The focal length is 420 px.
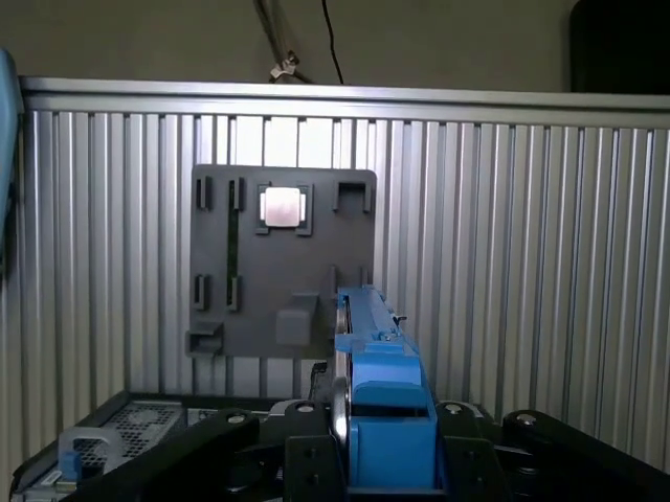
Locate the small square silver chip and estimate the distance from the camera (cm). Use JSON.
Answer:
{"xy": [284, 207], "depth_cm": 44.6}

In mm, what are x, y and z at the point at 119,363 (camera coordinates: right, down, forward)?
(-246, 122, 472)

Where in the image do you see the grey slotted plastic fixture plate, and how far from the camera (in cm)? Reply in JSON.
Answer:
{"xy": [284, 261], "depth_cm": 46.1}

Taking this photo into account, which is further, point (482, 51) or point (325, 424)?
point (482, 51)

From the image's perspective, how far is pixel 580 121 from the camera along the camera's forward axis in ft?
1.53

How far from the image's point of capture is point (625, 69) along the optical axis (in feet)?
3.77

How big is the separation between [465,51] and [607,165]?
927mm

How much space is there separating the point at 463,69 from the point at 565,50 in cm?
32.0

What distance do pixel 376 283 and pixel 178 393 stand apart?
0.851ft

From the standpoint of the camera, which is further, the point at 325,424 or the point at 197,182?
the point at 197,182

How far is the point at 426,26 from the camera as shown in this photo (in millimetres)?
1234

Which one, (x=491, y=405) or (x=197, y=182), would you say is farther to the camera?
(x=491, y=405)

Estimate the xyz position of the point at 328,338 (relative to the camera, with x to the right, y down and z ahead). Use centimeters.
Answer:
(-0.7, 9.2, 46.8)

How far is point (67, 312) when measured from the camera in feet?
1.54

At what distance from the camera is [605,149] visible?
1.539ft

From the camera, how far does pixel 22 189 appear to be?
1.529ft

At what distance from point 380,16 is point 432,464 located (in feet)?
4.50

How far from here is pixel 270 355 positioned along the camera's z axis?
471 mm

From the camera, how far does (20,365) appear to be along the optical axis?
0.47 m
